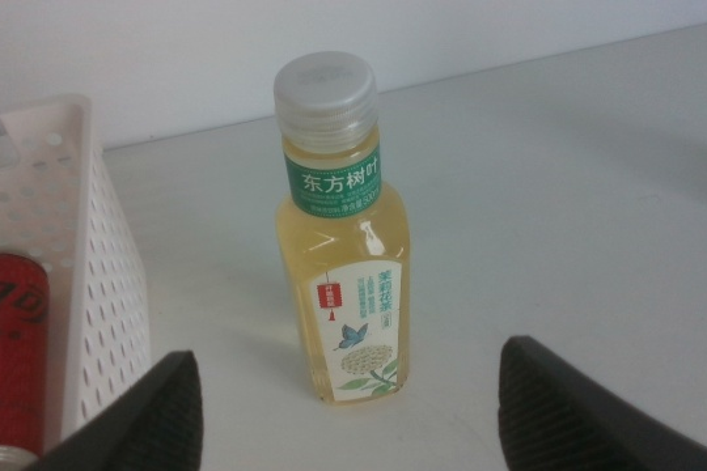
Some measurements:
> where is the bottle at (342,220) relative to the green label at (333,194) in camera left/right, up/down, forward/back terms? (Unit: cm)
0.4 right, 1.0 down, 1.0 forward
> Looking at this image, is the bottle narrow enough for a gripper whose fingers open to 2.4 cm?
No
